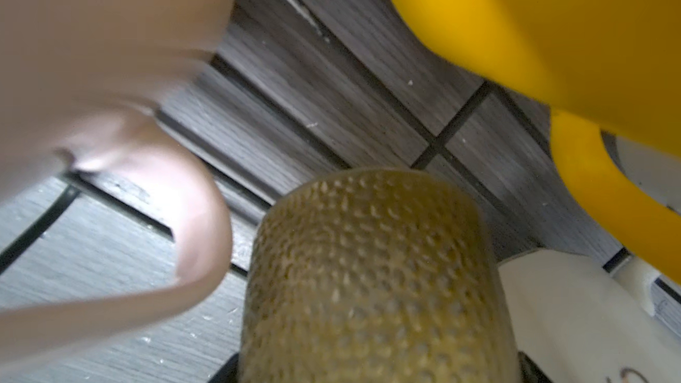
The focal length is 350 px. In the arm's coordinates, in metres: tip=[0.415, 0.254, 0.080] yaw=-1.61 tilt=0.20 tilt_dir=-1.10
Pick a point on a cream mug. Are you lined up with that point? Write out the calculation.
Cream mug: pixel (605, 341)
Where the gripper would land: (351, 242)
Error right in the picture ≈ 0.070 m
Error up in the picture ≈ -0.002 m
Picture right, in the arm's axes = (cos(yaw), sin(yaw)) = (cos(-1.61), sin(-1.61)) = (-0.039, -0.999)
Picture up, in the arm's axes = (-sin(yaw), cos(yaw)) = (0.999, -0.039)
Move = error right * picture right + error up * picture up = 0.070 * (-0.039, -0.999) + (-0.002) * (0.999, -0.039) = (-0.005, -0.070) m
Goal = tip + move = (0.415, 0.254) + (-0.005, -0.070) = (0.410, 0.184) m
Length of the move = sqrt((-0.005)^2 + (-0.070)^2) = 0.070 m
Lined up (within 0.02 m)? 0.070 >= 0.02, so no
